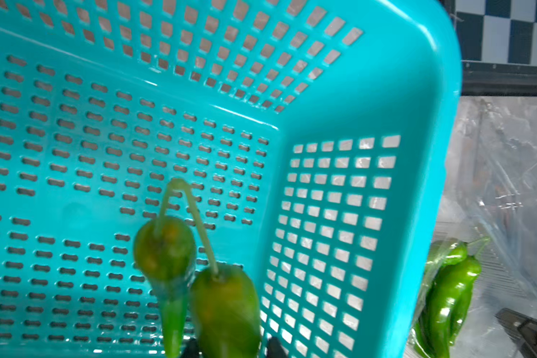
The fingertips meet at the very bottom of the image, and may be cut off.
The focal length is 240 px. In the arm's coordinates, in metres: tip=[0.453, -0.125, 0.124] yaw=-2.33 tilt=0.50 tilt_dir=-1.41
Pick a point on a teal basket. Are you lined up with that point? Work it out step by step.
Teal basket: at (62, 103)
Spot straight below the gripper: (235, 350)
Error right in the image ~ -0.083 m
Error up in the image ~ 0.111 m
Image right, in the arm's axes = (cos(yaw), sin(yaw)) = (cos(-2.33), sin(-2.33)) = (-0.688, -0.725)
Image up, in the arm's axes = (-sin(yaw), cos(yaw)) = (0.725, -0.688)
Move = error right * image right + error up * image up = -0.083 * (-0.688, -0.725) + 0.111 * (0.725, -0.688) = (0.138, -0.016) m
New position = tip + move = (0.453, -0.125) + (0.138, -0.016) = (0.591, -0.141) m
Distance to move = sqrt(0.138**2 + (-0.016)**2) = 0.139 m
Lined up (within 0.02 m)? 0.139 >= 0.02, so no
